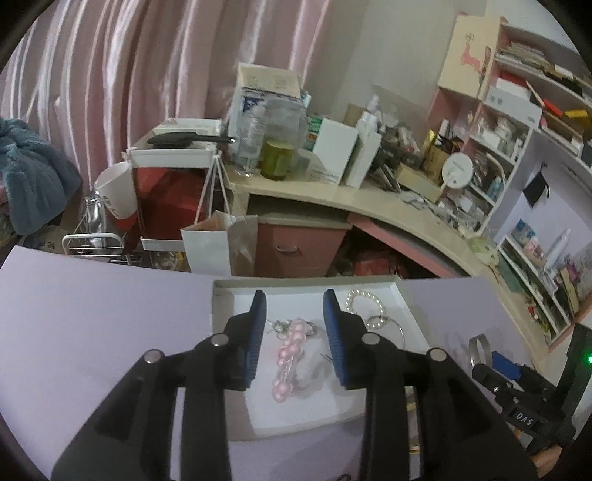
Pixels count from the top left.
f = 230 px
In this image, the depth of pixel (238, 327) is roughly 8.5 cm.
The depth at pixel (340, 228) is 72.2 cm.
A straight line from pixel (325, 134) to pixel (178, 346) would be 61.0 cm long.
In this image, the depth of pixel (325, 134) is roughly 59.4 cm.
Pixel (329, 369) is at a depth of 23.7 cm.
